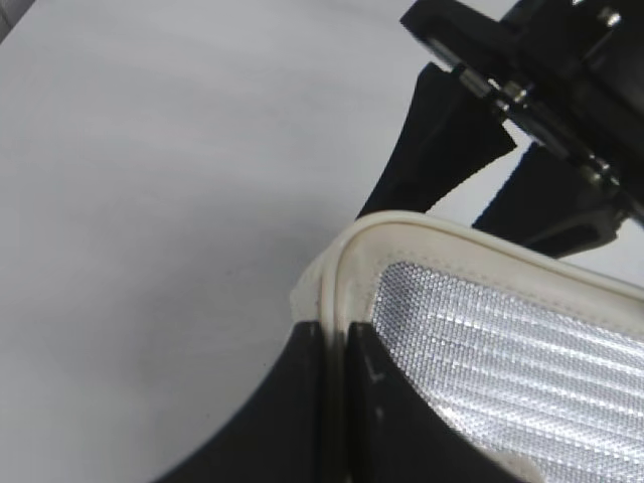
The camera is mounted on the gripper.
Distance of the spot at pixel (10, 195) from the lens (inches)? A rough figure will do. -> 11 inches
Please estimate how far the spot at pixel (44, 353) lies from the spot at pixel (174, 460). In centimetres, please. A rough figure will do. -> 9 centimetres
